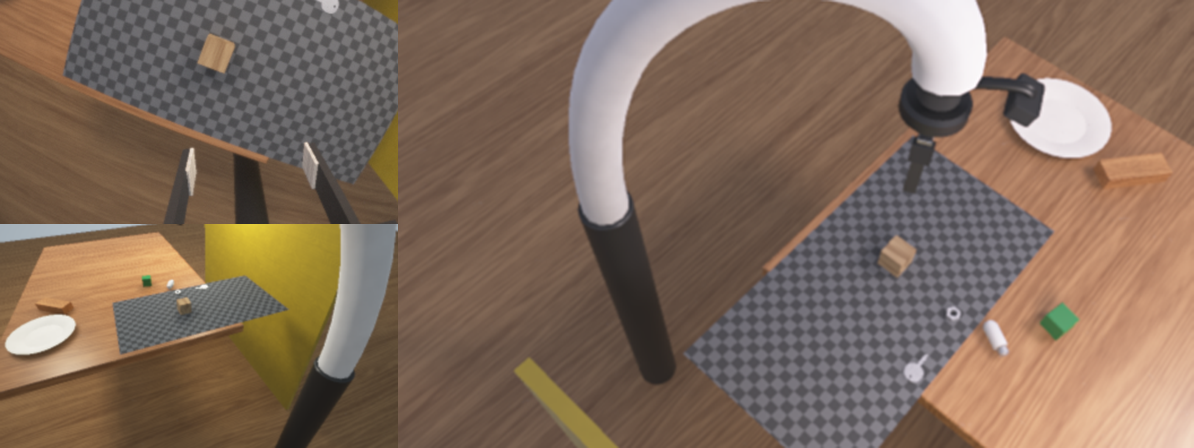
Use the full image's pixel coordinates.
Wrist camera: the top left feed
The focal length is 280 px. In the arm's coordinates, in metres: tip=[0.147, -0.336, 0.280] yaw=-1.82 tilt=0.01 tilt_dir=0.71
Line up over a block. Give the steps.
Block: at (216, 53)
Where the gripper would land: (236, 60)
Gap right in the image: about -0.027 m
Gap up in the image: about 0.019 m
Image right, in the arm's axes = (cos(yaw), sin(yaw)) = (cos(-1.82), sin(-1.82)) = (-0.247, -0.969)
Image up, in the arm's axes = (-sin(yaw), cos(yaw)) = (0.969, -0.247)
Move = gap right * image right + gap up * image up = -0.027 * (-0.247, -0.969) + 0.019 * (0.969, -0.247) = (0.025, 0.021) m
New position = tip + move = (0.147, -0.336) + (0.025, 0.021) = (0.172, -0.315) m
Distance to move = sqrt(0.025^2 + 0.021^2) = 0.033 m
Already lined up (within 0.02 m)? 0.033 >= 0.02, so no
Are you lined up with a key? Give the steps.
Key: at (327, 2)
Where the gripper would land: (236, 60)
Gap right in the image: about 0.141 m
Gap up in the image: about 0.086 m
Image right, in the arm's axes = (cos(yaw), sin(yaw)) = (cos(-1.82), sin(-1.82)) = (-0.247, -0.969)
Image up, in the arm's axes = (-sin(yaw), cos(yaw)) = (0.969, -0.247)
Move = gap right * image right + gap up * image up = 0.141 * (-0.247, -0.969) + 0.086 * (0.969, -0.247) = (0.049, -0.158) m
New position = tip + move = (0.147, -0.336) + (0.049, -0.158) = (0.196, -0.494) m
Distance to move = sqrt(0.049^2 + (-0.158)^2) = 0.165 m
Lined up (within 0.02 m)? 0.165 >= 0.02, so no
